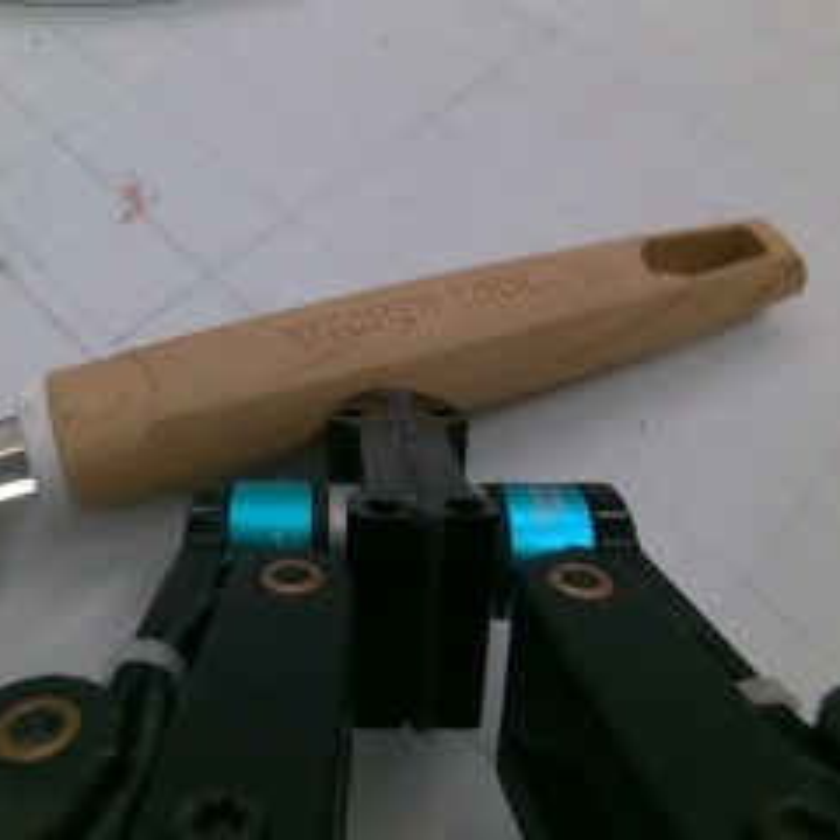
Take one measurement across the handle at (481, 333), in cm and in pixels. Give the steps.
Actual span ≈ 12.0 cm
Edges: (31, 452), (796, 251)
Apparent span = √((796 − 31)² + (452 − 251)²) = 791 px
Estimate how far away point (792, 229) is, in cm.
13.8
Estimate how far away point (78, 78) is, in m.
0.157
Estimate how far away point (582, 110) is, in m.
0.153
